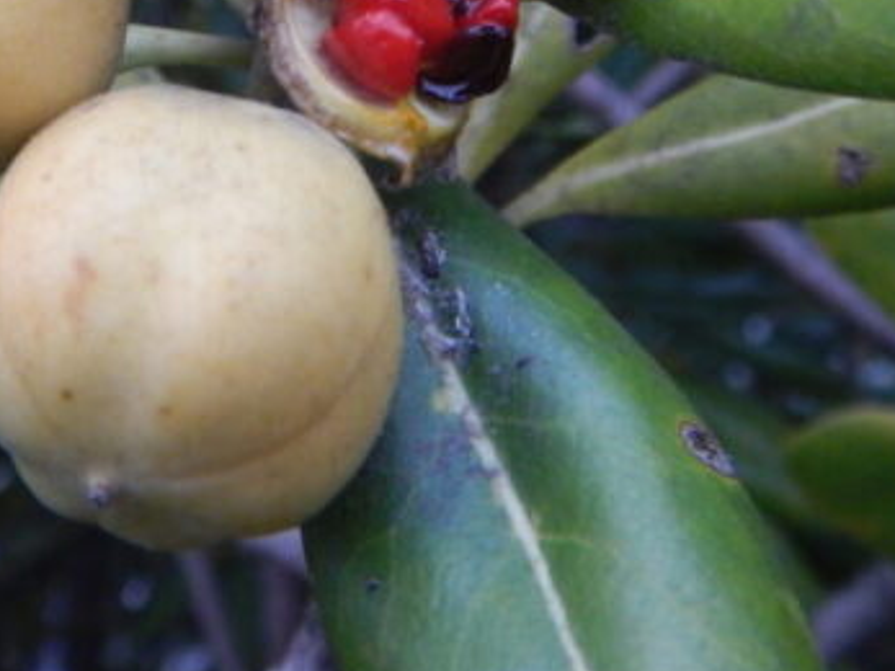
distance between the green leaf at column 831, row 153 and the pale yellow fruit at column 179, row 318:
4 centimetres
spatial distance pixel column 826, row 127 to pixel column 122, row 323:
4 centimetres
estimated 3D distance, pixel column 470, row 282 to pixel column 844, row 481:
5 centimetres
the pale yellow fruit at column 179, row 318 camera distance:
8 centimetres
